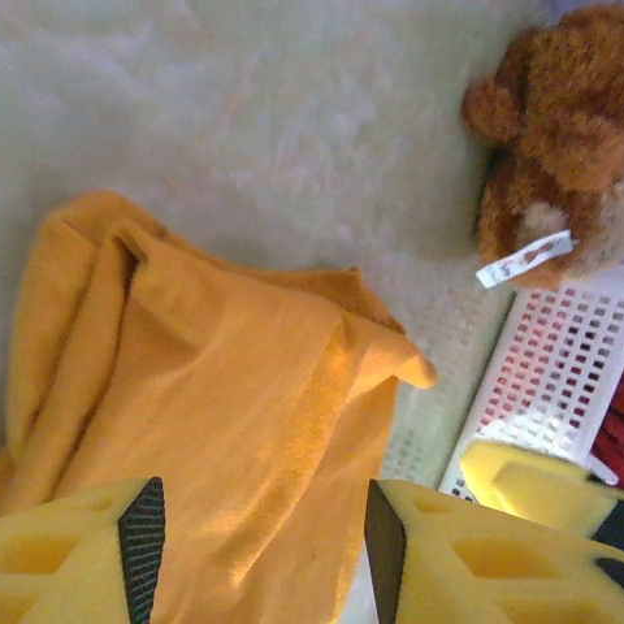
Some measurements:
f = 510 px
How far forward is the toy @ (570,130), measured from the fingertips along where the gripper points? 230 millimeters
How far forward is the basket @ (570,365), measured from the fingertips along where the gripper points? 288 millimeters
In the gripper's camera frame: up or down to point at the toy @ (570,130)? Up
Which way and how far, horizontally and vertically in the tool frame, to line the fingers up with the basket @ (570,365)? Right by 257 millimeters, then down by 176 millimeters
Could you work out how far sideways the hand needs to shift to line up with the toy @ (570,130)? Right by 169 millimeters
